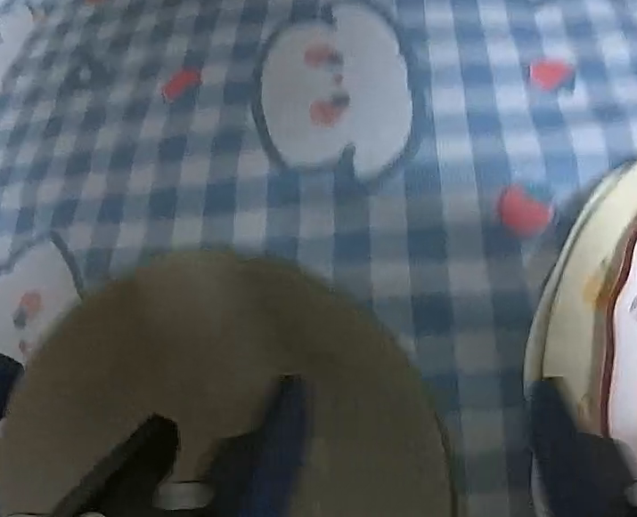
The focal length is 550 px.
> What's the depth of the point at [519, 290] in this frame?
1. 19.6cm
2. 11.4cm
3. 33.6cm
1. 19.6cm
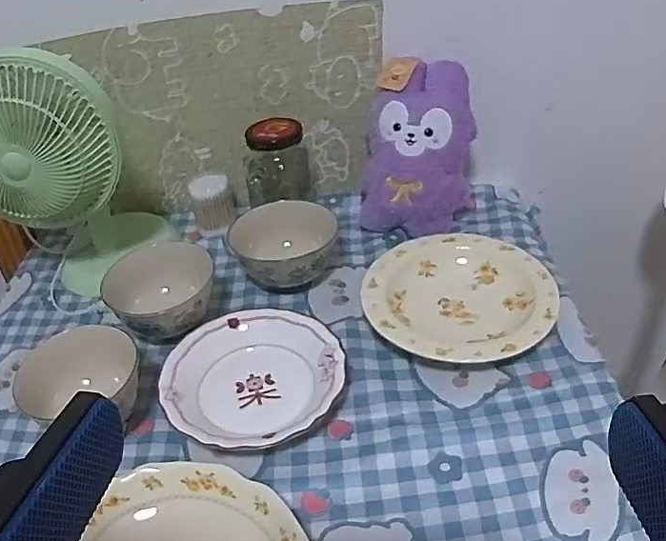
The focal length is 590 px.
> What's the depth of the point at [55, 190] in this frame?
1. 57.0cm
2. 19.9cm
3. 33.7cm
1. 57.0cm
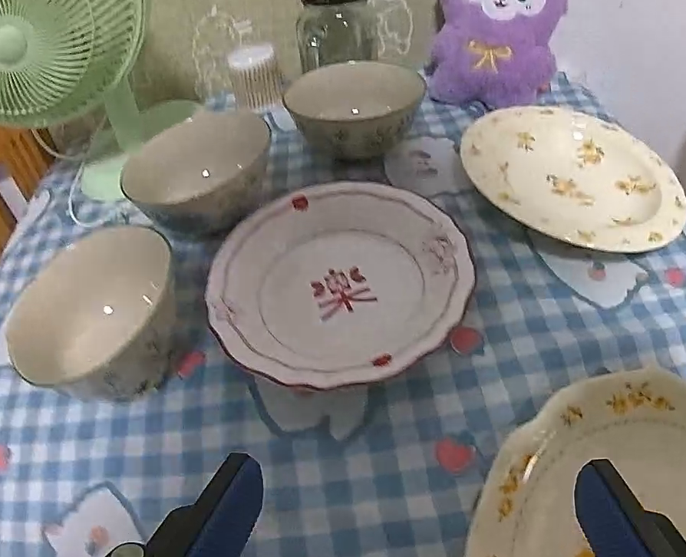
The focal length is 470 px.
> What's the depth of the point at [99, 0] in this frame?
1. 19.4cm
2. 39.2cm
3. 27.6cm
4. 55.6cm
3. 27.6cm
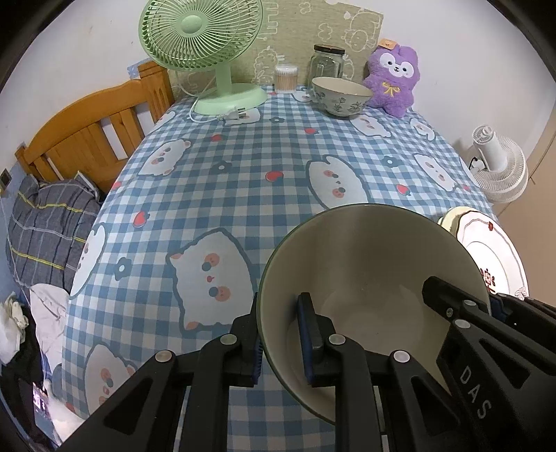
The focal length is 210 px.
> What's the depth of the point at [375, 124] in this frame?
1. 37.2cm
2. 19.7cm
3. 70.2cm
1. 37.2cm
